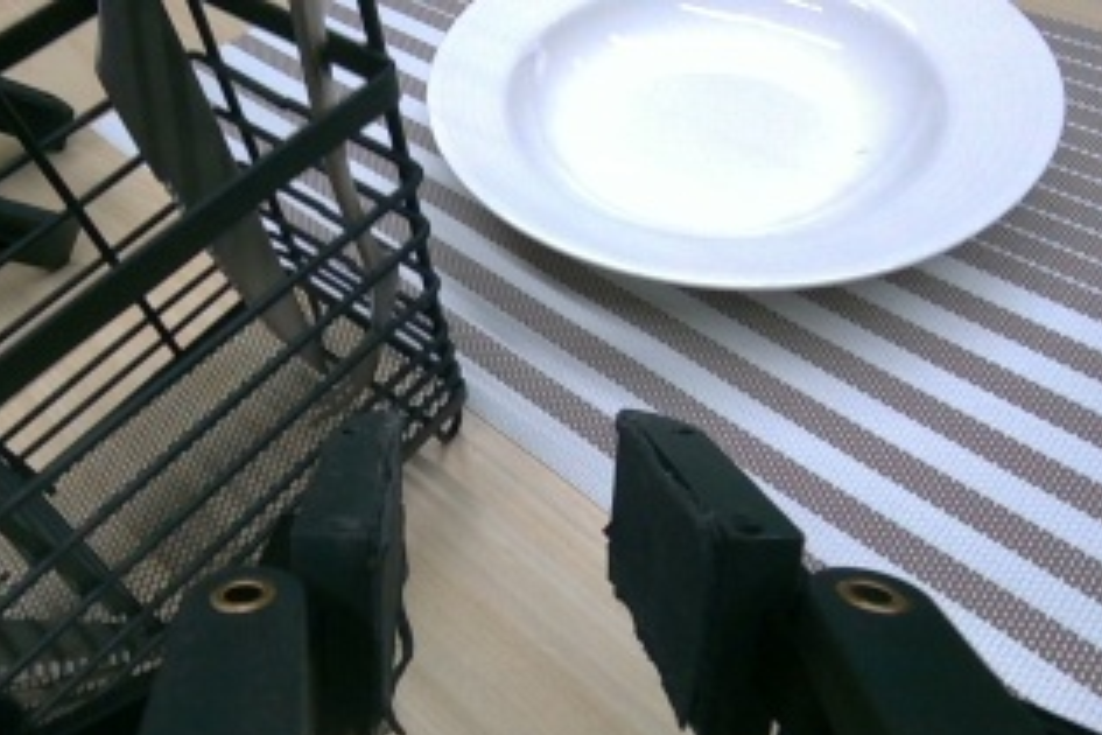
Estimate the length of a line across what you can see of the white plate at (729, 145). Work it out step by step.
Real size ~ 19.1 cm
Edge pixels: (439, 145), (1054, 145)
Size in the image = 1054 - 439 = 615 px
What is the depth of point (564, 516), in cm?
22.3
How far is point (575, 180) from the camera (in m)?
0.280
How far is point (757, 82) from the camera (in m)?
0.305
